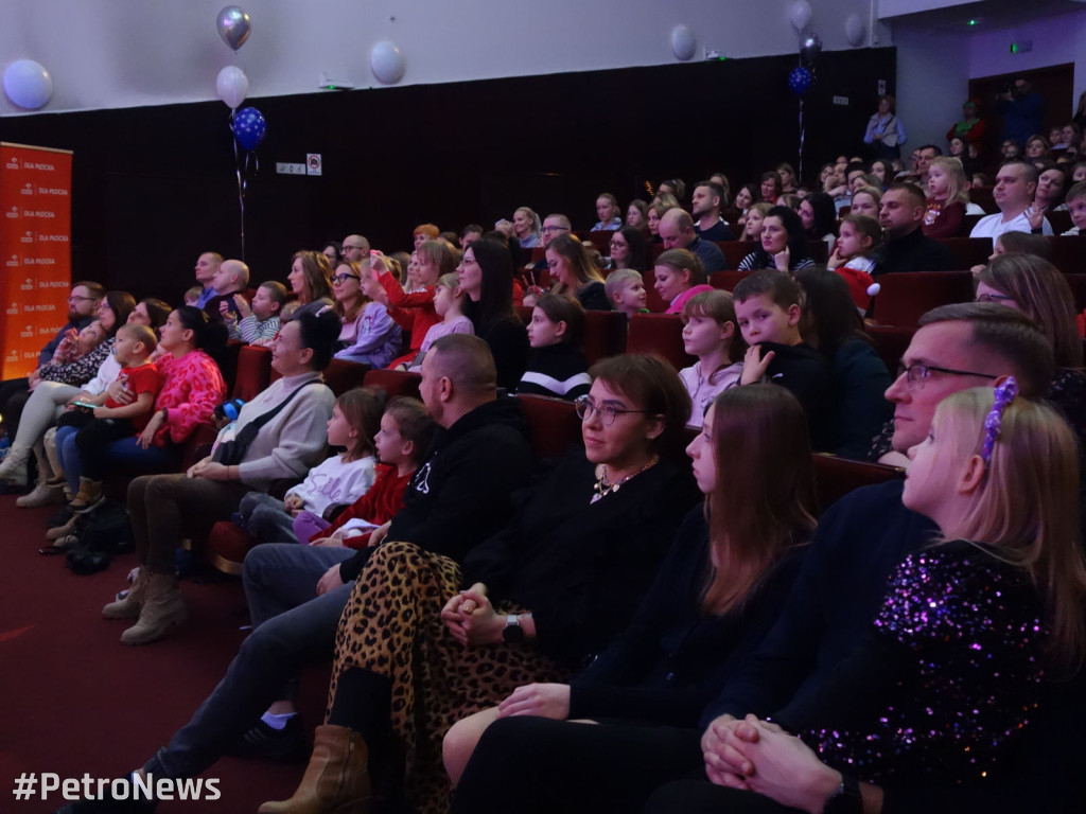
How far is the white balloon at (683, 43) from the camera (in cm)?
935.2
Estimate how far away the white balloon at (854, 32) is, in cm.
1048.4
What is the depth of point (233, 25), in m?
6.938
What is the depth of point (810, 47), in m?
10.070
